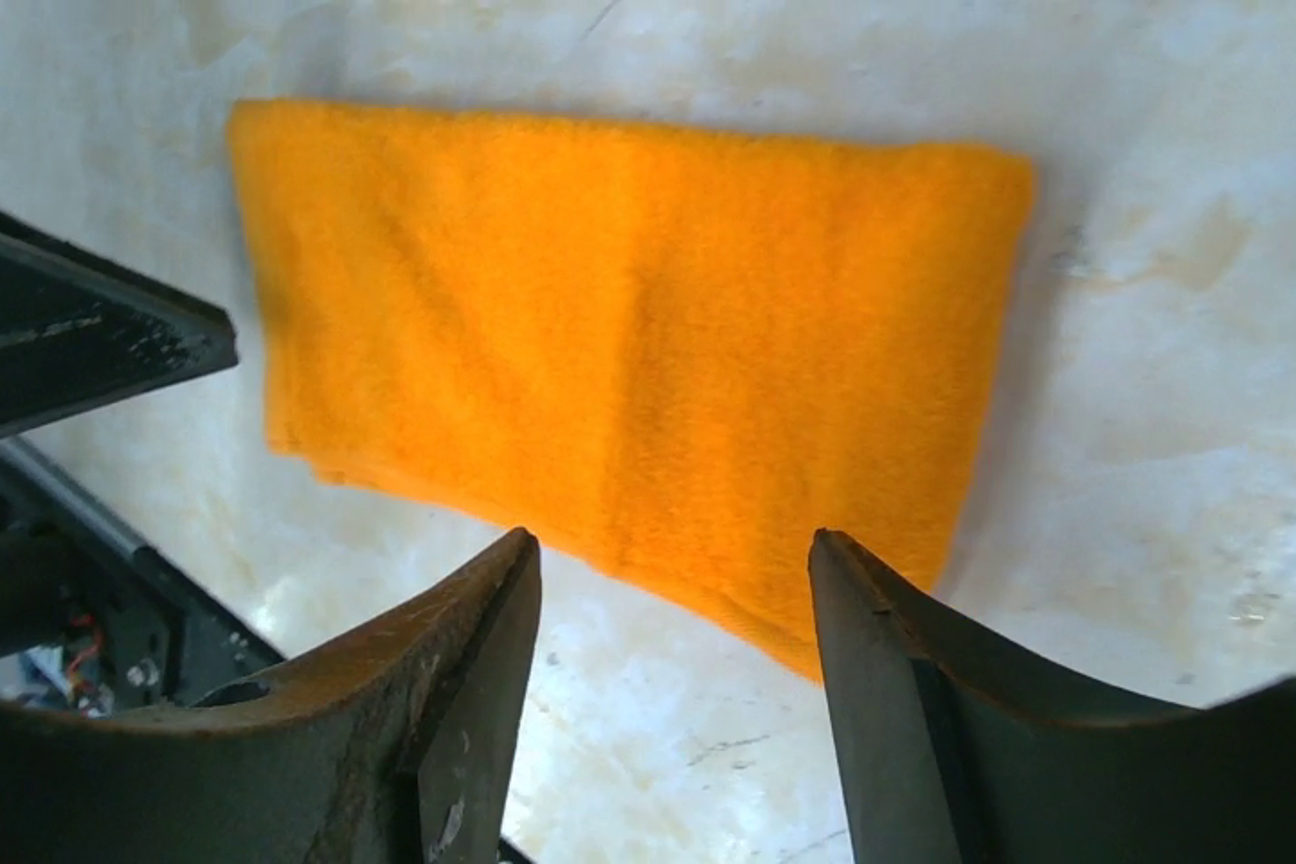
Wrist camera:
Prompt: Is the orange towel at pixel (x=634, y=328)'s width under 8 centimetres?
(a) No (b) Yes
Response: a

Prompt: Camera distance of the orange towel at pixel (x=634, y=328)?
(a) 13 centimetres (b) 5 centimetres (c) 8 centimetres (d) 21 centimetres
Response: d

